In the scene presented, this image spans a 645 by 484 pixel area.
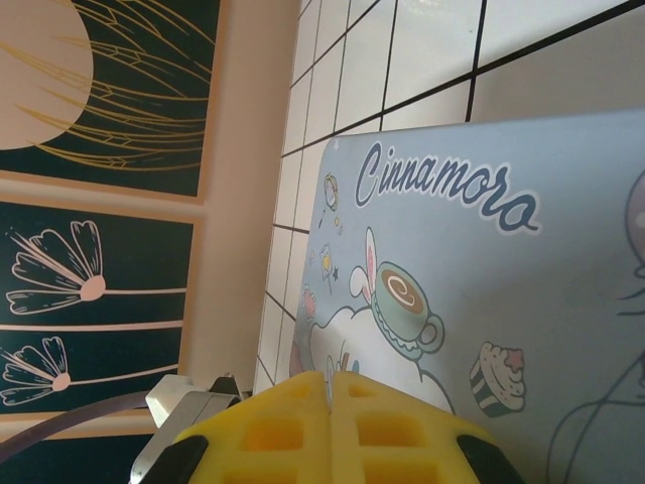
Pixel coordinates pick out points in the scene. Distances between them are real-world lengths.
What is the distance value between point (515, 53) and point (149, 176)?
1.810 feet

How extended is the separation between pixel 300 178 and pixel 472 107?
0.977 ft

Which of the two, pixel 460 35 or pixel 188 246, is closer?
pixel 460 35

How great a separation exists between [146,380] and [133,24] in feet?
1.780

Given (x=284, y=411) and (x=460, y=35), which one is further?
(x=460, y=35)

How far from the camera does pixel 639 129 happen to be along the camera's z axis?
0.202 feet

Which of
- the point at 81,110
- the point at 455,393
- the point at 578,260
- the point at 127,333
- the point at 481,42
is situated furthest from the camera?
the point at 127,333

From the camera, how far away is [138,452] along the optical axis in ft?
2.077

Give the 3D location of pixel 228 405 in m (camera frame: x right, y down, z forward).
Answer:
(-0.038, 0.064, 0.158)

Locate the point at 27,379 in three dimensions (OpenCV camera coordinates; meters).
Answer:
(-0.433, 0.196, 0.579)

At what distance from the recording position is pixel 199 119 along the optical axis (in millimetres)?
620

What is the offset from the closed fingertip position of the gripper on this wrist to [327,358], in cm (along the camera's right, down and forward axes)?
(0.0, 1.1, 6.7)

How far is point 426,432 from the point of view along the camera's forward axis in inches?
2.54

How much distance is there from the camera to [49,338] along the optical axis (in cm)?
58.2

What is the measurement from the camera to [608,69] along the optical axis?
0.140 metres

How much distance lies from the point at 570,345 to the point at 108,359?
68.0 centimetres

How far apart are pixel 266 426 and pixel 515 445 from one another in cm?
4.7

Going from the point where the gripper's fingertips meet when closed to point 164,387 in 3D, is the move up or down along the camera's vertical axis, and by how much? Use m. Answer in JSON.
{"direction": "down", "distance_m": 0.029}

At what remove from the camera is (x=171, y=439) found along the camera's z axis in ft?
0.476

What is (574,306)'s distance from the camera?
66 mm

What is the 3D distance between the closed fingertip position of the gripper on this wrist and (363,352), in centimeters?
4.2

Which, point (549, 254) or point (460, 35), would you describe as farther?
point (460, 35)

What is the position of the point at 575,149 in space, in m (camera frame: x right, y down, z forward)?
(0.045, -0.017, 0.070)

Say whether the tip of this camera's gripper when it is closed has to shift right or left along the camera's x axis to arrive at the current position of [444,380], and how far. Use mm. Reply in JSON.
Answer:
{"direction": "right", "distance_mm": 27}

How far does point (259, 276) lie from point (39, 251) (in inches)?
12.64

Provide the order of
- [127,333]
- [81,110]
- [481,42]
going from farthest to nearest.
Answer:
[127,333] → [81,110] → [481,42]

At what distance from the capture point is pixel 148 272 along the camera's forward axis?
61.8cm
